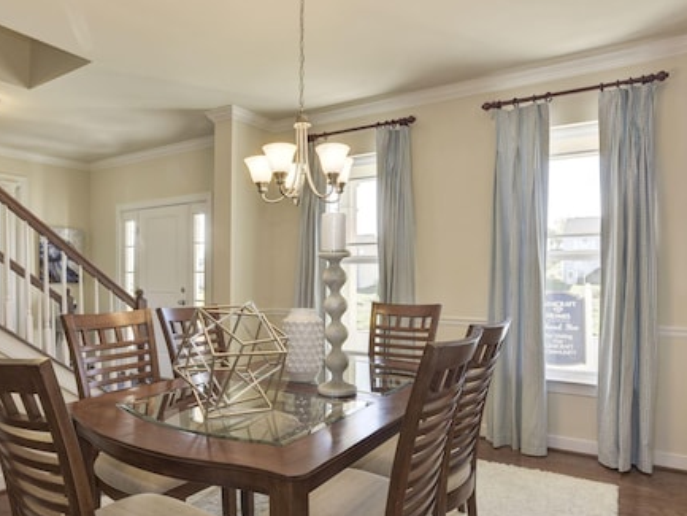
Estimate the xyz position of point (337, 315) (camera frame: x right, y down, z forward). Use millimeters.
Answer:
(-28, 226, 2019)

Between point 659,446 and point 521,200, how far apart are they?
1766 mm

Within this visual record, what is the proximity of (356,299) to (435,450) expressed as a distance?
3.04 m

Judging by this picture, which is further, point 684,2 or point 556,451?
point 556,451

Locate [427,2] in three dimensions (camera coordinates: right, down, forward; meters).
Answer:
(0.44, -1.34, 2.79)

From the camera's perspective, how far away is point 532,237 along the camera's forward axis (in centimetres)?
355

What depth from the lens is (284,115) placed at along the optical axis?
15.3 ft

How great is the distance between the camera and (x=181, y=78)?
3.77 m

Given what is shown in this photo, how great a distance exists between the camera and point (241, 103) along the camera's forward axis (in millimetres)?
4351

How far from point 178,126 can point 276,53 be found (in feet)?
6.69

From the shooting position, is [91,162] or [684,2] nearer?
[684,2]

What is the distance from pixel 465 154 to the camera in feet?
12.9

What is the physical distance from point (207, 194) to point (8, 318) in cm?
281

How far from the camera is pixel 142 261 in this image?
6.07 meters

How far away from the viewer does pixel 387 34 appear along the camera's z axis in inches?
124

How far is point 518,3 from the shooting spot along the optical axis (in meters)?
2.84

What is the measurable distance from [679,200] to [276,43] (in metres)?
2.64

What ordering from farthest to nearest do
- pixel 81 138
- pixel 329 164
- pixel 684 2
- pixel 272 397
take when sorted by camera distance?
pixel 81 138 → pixel 684 2 → pixel 329 164 → pixel 272 397

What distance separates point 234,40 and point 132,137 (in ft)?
8.84

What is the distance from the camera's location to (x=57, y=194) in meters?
6.16

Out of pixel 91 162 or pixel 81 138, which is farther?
pixel 91 162

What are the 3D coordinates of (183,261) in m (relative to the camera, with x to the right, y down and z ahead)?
(-1.78, 0.04, 5.64)

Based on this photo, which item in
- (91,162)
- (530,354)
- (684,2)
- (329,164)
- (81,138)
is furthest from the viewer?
(91,162)
